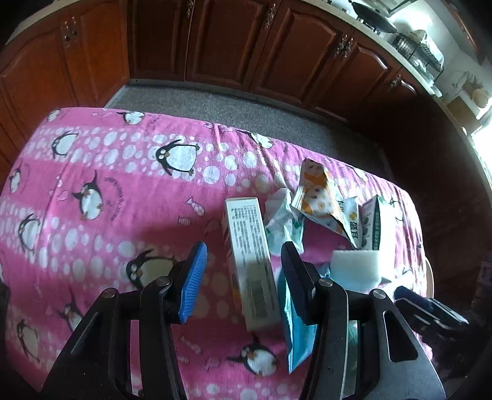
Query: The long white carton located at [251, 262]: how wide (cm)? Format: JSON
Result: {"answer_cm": 2.7}
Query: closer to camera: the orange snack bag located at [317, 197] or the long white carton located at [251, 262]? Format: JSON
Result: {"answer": "long white carton"}
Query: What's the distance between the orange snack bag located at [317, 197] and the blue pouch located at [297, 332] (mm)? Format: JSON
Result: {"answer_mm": 118}
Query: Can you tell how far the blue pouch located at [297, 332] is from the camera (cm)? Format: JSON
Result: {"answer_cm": 10.0}
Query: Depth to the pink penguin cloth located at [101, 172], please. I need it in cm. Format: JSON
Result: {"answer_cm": 17.6}
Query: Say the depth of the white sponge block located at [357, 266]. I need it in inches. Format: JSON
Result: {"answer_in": 6.3}
